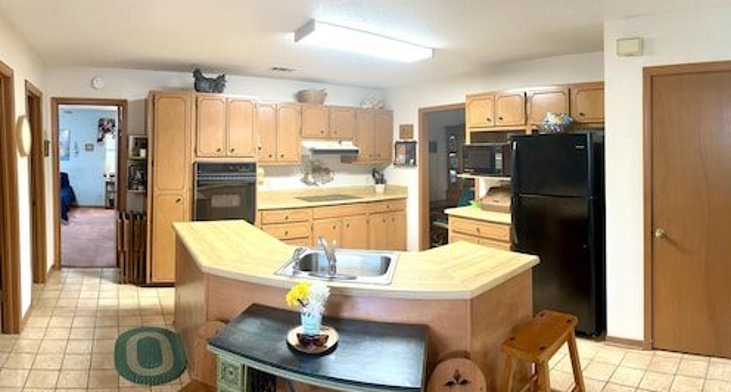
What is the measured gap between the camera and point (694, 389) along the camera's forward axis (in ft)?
9.00

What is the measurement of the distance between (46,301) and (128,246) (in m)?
0.82

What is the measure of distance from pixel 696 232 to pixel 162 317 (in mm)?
3974

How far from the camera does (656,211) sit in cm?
322

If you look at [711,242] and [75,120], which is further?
[75,120]

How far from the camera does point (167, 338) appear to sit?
147 inches

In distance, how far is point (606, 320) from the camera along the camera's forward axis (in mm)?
3568

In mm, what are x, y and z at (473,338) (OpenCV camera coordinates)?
(465, 607, 2121)

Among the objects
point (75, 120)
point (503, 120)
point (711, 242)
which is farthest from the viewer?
point (75, 120)

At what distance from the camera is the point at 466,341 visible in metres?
2.11

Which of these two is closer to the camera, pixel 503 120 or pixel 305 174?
pixel 503 120

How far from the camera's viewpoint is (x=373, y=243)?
6.05 meters

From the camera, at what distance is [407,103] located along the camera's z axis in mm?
6256

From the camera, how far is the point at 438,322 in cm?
213

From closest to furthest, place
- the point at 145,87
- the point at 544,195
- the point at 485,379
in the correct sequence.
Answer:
the point at 485,379 → the point at 544,195 → the point at 145,87

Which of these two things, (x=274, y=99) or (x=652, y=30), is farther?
(x=274, y=99)

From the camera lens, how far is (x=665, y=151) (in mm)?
3164

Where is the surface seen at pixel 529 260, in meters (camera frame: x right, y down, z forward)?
(0.87, 0.34, 2.60)

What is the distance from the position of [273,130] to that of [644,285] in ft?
12.7

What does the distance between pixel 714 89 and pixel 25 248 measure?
5.12 m

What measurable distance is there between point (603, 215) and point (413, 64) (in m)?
2.31

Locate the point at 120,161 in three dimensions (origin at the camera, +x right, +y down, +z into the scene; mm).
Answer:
(-2632, -373, 5634)

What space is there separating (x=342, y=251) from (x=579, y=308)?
6.28ft
